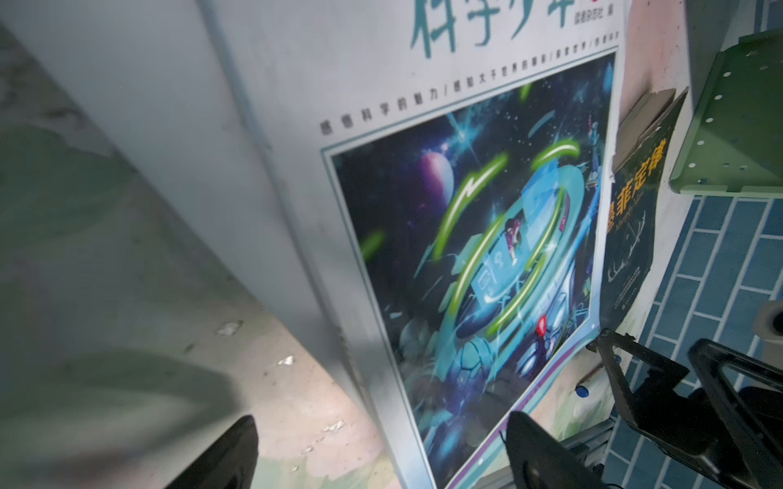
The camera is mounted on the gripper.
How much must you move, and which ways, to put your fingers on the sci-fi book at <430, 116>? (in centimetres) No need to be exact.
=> right by 2 cm / up by 9 cm / forward by 3 cm
